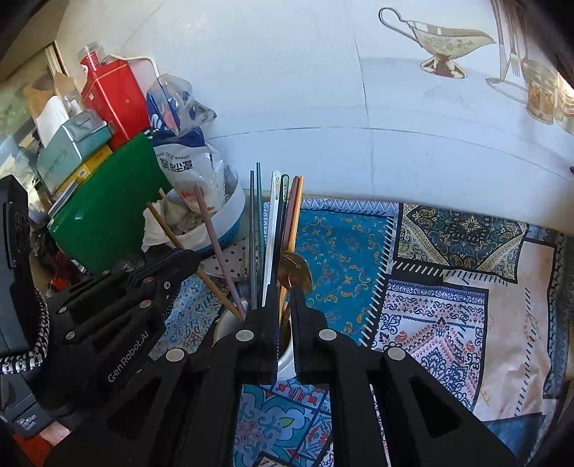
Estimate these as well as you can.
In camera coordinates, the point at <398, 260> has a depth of 30.2 cm.
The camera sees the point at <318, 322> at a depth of 8.9 cm.
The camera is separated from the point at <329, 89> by 22.5 cm.
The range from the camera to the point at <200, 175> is 29.9 cm.
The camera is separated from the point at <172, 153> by 28.3 cm.
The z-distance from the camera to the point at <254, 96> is 27.4 cm.
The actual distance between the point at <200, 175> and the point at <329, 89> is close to 21.3 cm.
